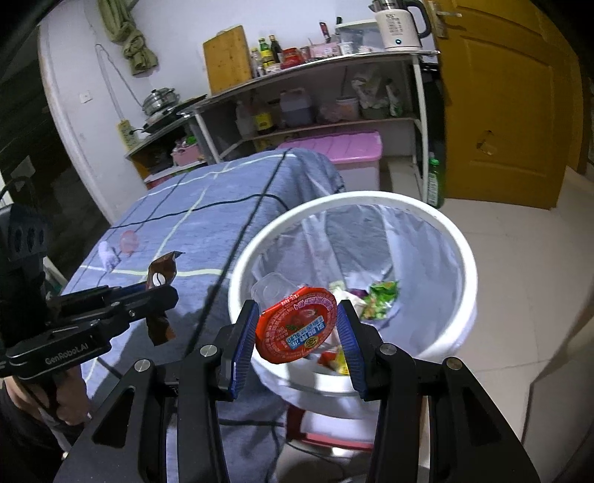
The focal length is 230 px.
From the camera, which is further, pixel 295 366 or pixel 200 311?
pixel 200 311

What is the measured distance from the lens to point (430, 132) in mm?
815

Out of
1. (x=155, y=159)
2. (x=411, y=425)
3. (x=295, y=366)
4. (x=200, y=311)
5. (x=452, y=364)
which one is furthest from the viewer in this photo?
(x=155, y=159)

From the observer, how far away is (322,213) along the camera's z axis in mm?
303

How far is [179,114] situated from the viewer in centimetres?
90.8

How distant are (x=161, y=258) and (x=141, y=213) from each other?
18.90 inches

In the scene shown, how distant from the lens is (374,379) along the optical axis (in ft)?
0.215

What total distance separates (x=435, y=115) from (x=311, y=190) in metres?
0.836

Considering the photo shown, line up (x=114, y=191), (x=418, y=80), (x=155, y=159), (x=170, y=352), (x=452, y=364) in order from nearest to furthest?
(x=452, y=364), (x=170, y=352), (x=418, y=80), (x=114, y=191), (x=155, y=159)

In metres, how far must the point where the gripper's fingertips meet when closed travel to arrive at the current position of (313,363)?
0.076

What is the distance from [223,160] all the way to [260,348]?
1.237 metres

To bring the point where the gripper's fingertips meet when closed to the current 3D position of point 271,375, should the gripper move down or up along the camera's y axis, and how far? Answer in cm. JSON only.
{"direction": "down", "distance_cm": 5.9}

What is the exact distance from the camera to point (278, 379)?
151mm

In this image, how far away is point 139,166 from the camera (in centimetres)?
126.5

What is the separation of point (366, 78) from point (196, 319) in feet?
3.434

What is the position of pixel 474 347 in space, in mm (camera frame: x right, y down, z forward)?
(535, 290, 480)

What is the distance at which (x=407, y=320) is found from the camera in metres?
0.253

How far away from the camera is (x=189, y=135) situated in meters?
1.029

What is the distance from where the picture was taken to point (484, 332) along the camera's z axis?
0.494m

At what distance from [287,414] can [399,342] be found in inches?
7.56

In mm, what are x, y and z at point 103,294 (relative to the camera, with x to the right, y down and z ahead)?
(-162, 37, 140)

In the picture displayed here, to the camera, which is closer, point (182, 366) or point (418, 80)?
point (182, 366)

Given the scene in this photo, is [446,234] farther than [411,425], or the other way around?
[446,234]

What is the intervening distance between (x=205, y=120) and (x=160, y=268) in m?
1.110

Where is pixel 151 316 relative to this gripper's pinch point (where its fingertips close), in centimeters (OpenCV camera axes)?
(-10.6, 1.2, 0.8)

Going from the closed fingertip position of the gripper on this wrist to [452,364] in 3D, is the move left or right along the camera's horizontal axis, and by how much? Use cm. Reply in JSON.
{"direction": "right", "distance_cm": 5.7}

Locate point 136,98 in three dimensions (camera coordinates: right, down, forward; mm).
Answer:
(-1189, -1135, 1109)
